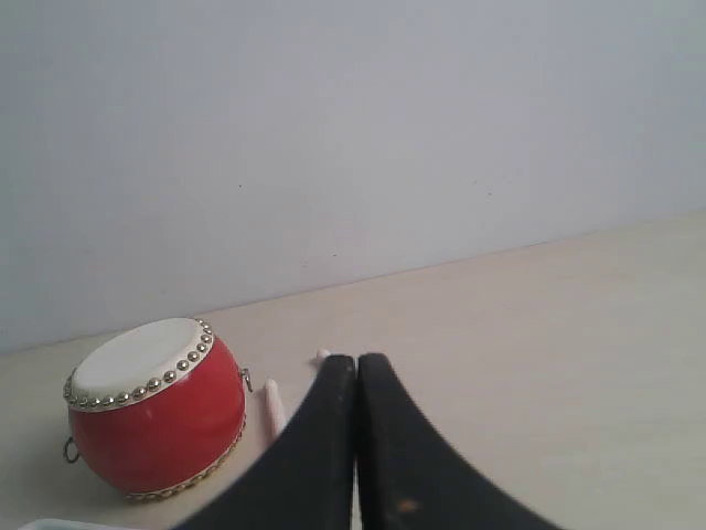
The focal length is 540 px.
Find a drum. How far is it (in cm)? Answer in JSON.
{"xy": [156, 414], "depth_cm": 41.2}
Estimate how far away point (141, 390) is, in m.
0.411
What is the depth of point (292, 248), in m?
0.714
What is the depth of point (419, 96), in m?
0.619
